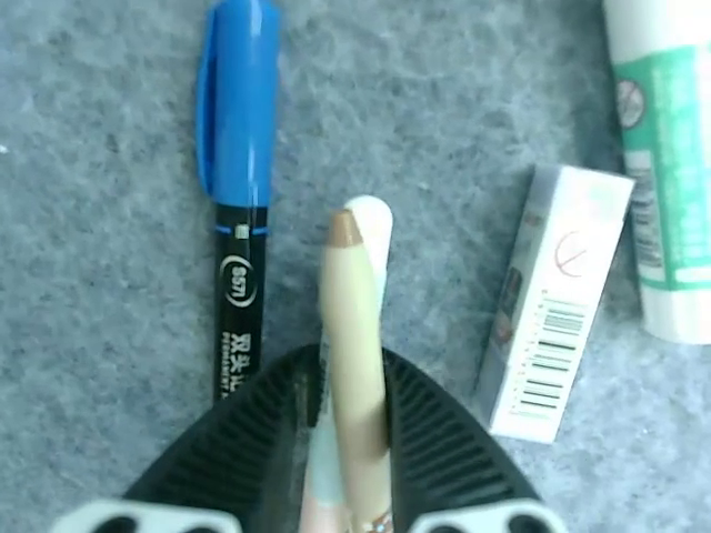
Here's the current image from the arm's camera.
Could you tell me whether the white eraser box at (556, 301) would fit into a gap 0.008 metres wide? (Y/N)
N.
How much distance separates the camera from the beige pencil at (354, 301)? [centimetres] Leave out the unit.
9.5
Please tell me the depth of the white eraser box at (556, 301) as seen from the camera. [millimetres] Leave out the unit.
103
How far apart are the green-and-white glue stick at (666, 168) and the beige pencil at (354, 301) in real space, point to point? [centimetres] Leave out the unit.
6.6
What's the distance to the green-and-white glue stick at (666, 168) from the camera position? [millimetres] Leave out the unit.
98
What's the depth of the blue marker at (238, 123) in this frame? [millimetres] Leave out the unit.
97
